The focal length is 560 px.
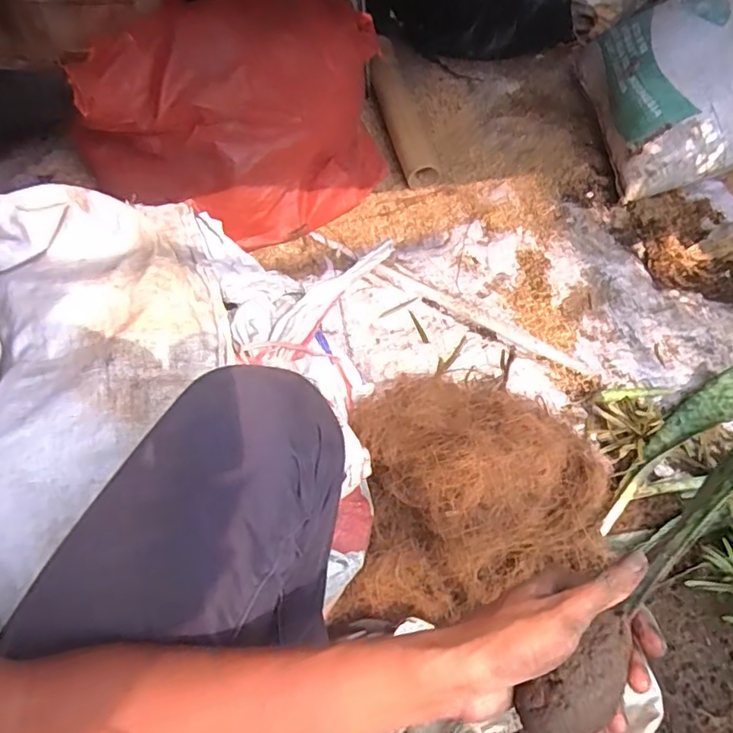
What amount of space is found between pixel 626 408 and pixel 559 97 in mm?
911

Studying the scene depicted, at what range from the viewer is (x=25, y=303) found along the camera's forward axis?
0.691m

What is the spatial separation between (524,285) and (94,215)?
68.6 cm

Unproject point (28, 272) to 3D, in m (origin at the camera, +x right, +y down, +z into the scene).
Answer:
(-0.389, -0.112, 0.708)

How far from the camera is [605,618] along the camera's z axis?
1.072ft

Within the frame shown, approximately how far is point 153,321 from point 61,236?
186mm

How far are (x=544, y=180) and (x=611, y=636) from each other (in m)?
1.071

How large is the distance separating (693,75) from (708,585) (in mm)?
930

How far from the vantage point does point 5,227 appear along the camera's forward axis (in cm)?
70.8

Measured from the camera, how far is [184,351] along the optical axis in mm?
630

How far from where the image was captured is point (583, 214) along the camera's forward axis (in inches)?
44.21

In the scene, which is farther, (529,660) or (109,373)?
(109,373)

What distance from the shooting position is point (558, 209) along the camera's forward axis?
3.677 ft

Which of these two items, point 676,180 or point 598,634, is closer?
point 598,634

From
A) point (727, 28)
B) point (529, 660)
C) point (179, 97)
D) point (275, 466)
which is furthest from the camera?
point (727, 28)

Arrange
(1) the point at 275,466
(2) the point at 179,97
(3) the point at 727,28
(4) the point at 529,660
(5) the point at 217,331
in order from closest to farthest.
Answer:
1. (4) the point at 529,660
2. (1) the point at 275,466
3. (5) the point at 217,331
4. (2) the point at 179,97
5. (3) the point at 727,28

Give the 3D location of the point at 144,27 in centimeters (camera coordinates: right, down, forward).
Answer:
(-32.7, -50.9, 87.0)

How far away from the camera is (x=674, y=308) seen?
38.27 inches

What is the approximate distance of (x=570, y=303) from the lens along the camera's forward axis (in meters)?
0.986

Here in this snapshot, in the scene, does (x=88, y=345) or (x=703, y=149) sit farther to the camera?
(x=703, y=149)

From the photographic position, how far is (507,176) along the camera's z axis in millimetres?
1207

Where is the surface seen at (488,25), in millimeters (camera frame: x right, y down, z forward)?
(309, -860, 1356)

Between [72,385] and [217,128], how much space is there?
1.695 ft
